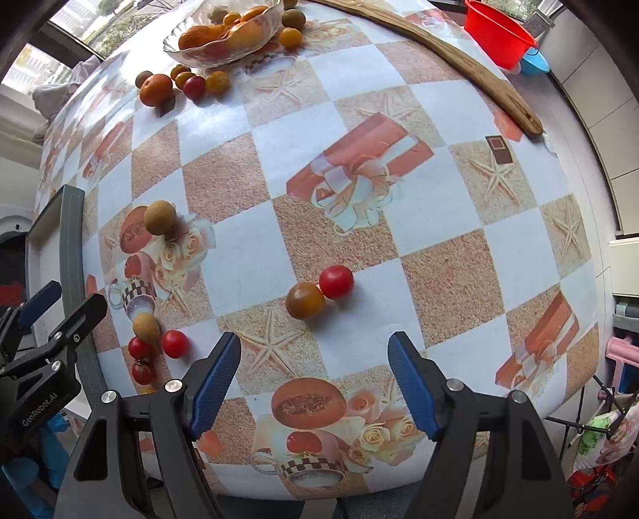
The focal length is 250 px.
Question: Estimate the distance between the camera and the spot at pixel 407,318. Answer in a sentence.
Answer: The distance between the camera and the spot at pixel 407,318 comes out to 146 mm.

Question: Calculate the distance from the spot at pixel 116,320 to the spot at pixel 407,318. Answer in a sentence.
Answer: The distance from the spot at pixel 116,320 to the spot at pixel 407,318 is 260 mm.

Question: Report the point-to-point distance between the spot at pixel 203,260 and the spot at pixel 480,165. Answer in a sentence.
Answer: The distance separating the spot at pixel 203,260 and the spot at pixel 480,165 is roughly 217 mm.

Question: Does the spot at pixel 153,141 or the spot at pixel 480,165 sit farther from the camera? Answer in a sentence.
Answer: Out of the spot at pixel 153,141 and the spot at pixel 480,165, the one further from the camera is the spot at pixel 153,141.

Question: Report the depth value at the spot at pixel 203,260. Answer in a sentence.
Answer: In this image, the depth of the spot at pixel 203,260 is roughly 166 mm.

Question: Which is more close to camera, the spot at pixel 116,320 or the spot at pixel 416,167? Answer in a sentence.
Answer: The spot at pixel 116,320 and the spot at pixel 416,167 differ in depth, and the closer of them is the spot at pixel 416,167.

